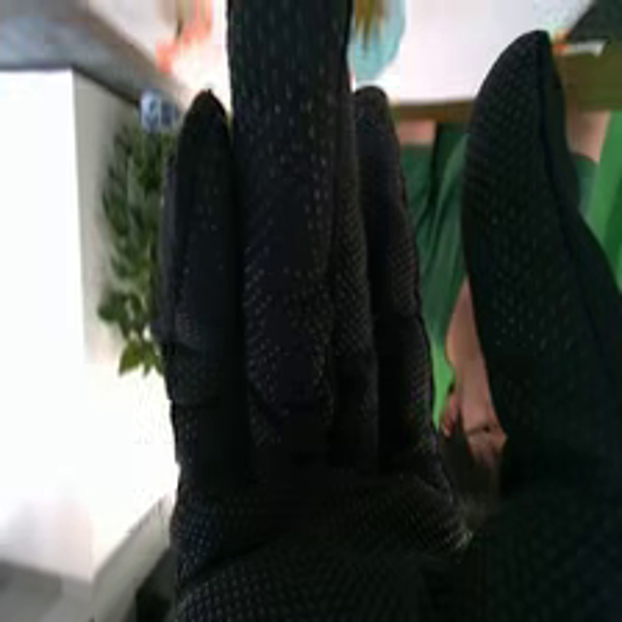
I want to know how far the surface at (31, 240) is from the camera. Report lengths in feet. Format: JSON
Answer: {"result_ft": 8.4}
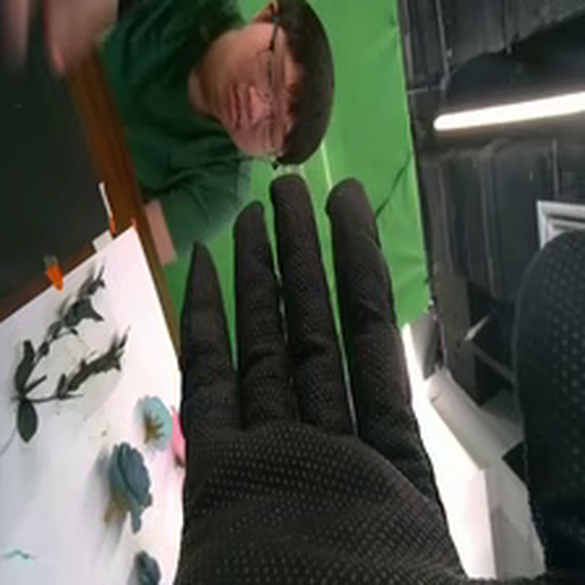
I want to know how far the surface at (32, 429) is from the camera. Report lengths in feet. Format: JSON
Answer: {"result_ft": 0.7}
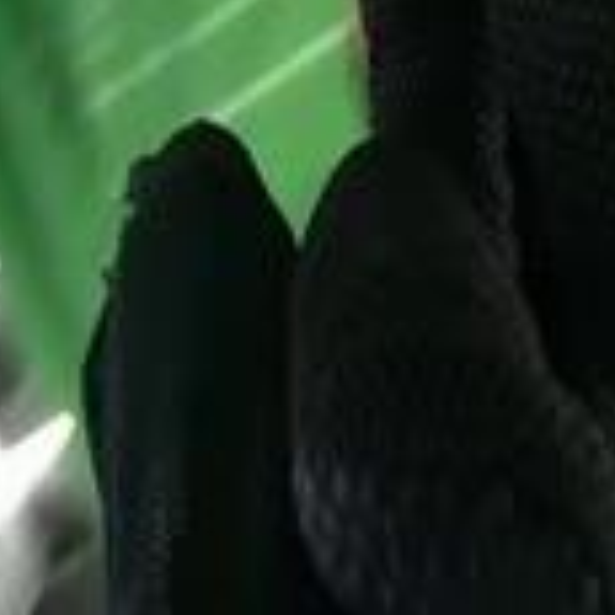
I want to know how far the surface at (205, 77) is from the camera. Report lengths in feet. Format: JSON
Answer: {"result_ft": 4.6}
